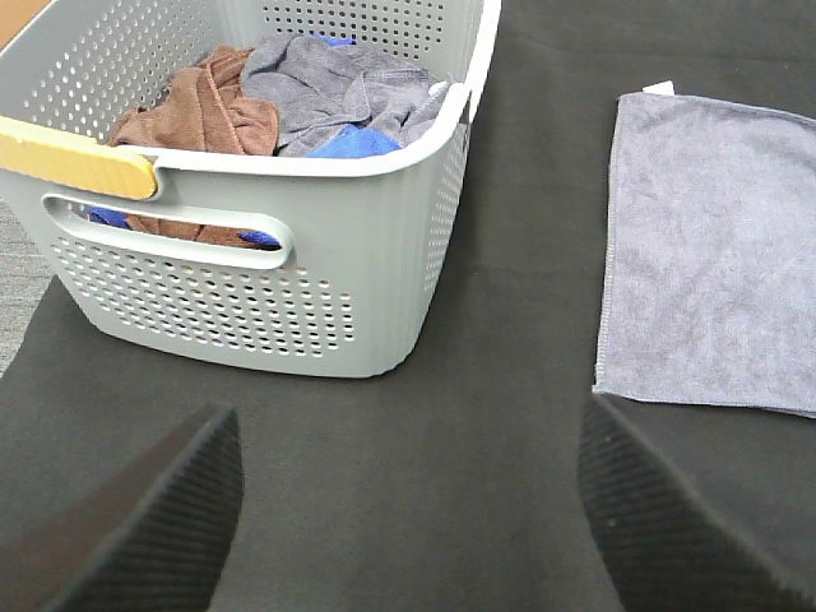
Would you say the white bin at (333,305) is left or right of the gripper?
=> left
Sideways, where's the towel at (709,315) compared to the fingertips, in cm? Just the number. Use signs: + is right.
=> 22
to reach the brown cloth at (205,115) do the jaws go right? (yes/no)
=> no
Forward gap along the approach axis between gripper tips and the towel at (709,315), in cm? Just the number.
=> 30
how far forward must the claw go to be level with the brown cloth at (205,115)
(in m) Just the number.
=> 0.40
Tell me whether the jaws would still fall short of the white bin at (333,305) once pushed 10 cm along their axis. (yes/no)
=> yes
